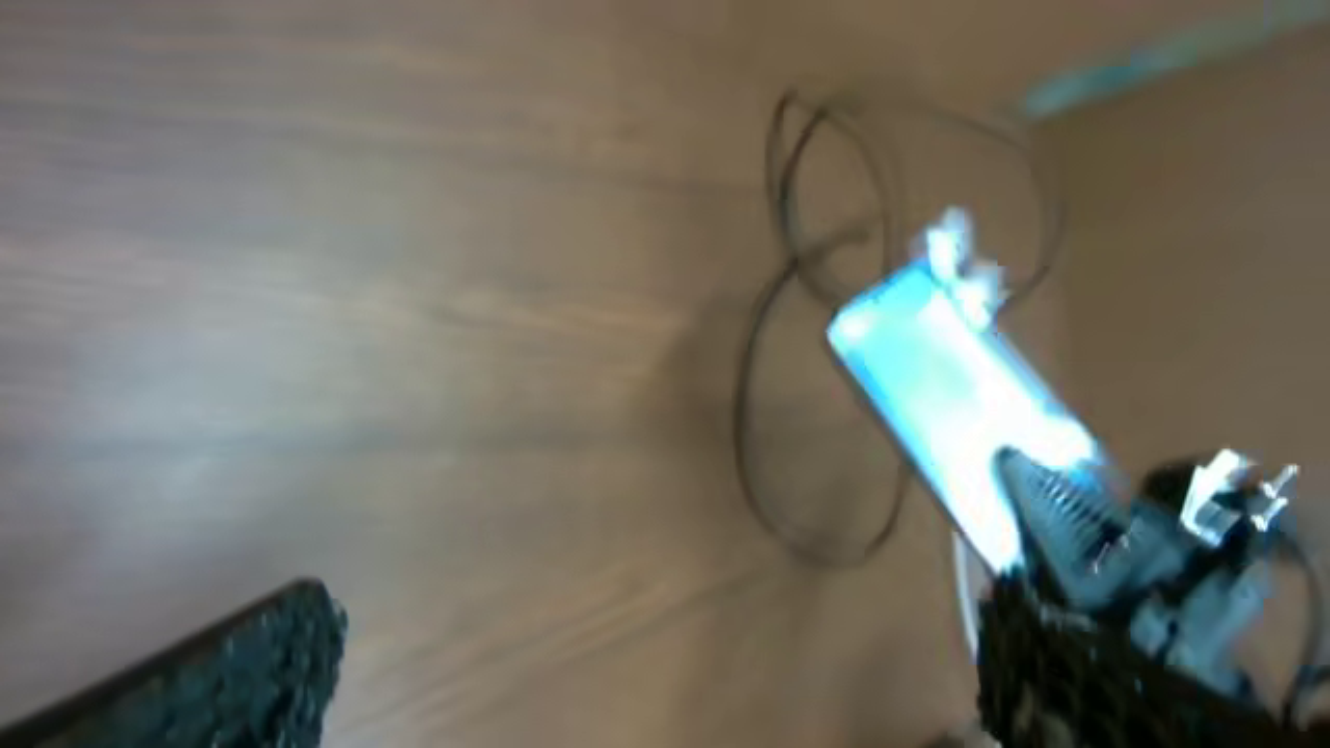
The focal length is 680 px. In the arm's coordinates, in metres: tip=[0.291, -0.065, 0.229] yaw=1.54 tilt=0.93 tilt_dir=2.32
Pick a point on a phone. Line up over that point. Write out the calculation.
Phone: pixel (963, 402)
Going straight down, the gripper lands at: (243, 517)
Error right in the picture ~ 0.272 m
Error up in the picture ~ 0.057 m
Picture right, in the arm's axes = (cos(yaw), sin(yaw)) = (cos(1.54), sin(1.54)) = (0.031, 1.000)
Picture up, in the arm's axes = (-sin(yaw), cos(yaw)) = (-1.000, 0.031)
Move = error right * picture right + error up * picture up = 0.272 * (0.031, 1.000) + 0.057 * (-1.000, 0.031) = (-0.049, 0.274) m
Target = tip + move = (0.291, -0.065) + (-0.049, 0.274) = (0.242, 0.209) m
Length of the move = sqrt((-0.049)**2 + 0.274**2) = 0.278 m
Lined up to begin with (within 0.02 m)? 0.278 >= 0.02, so no
